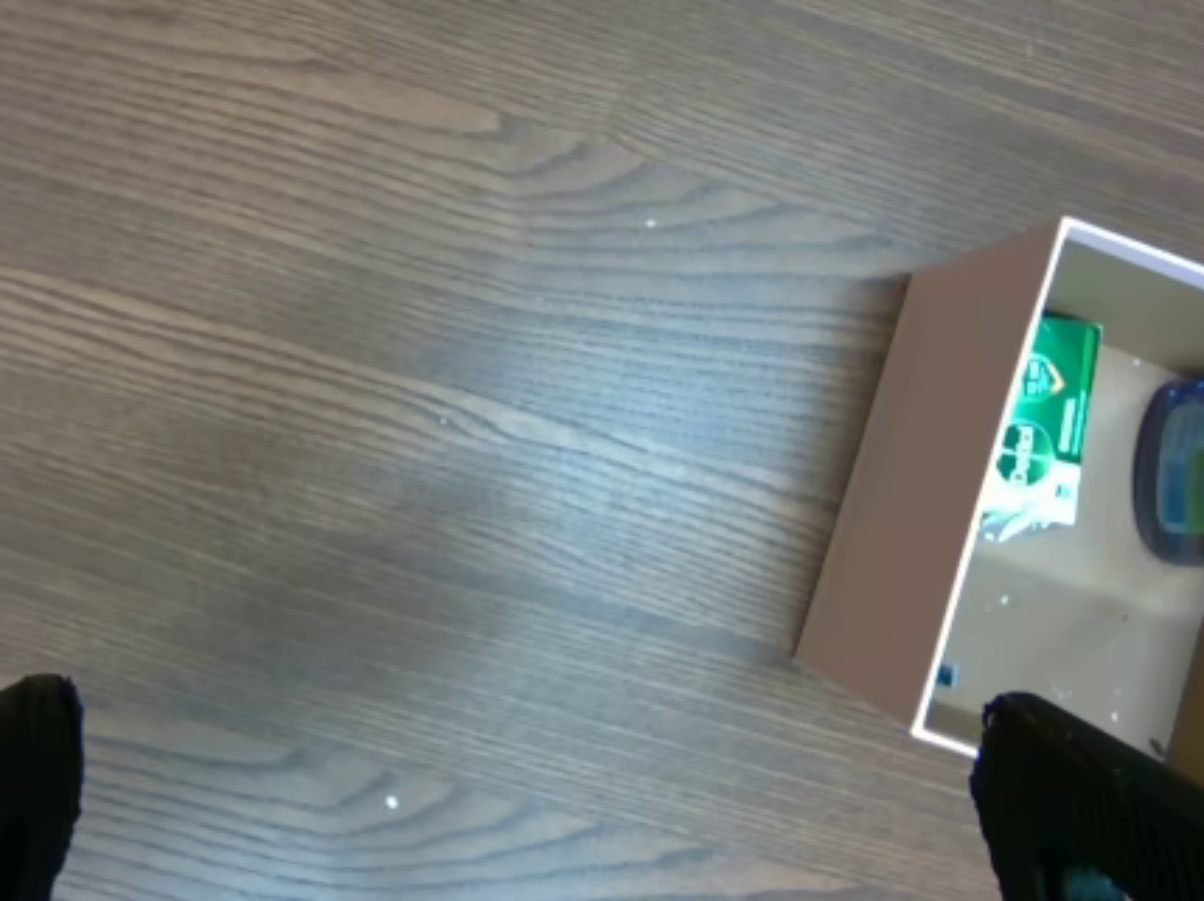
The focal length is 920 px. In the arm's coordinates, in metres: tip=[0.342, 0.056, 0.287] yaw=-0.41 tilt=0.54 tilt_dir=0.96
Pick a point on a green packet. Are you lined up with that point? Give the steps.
Green packet: at (1034, 472)
Where the gripper would land: (449, 526)
Gap right in the picture ≈ 0.245 m
Gap up in the picture ≈ 0.024 m
Picture right, in the arm's axes = (cos(yaw), sin(yaw)) = (cos(-0.41), sin(-0.41)) = (0.917, -0.399)
Picture up, in the arm's axes = (-sin(yaw), cos(yaw)) = (0.399, 0.917)
Move = gap right × picture right + gap up × picture up = 0.245 × (0.917, -0.399) + 0.024 × (0.399, 0.917) = (0.234, -0.076) m
Goal = tip + move = (0.342, 0.056) + (0.234, -0.076) = (0.576, -0.020) m
Distance to move = √(0.234² + (-0.076)²) = 0.246 m
Lined up (within 0.02 m)? 0.246 ≥ 0.02, so no
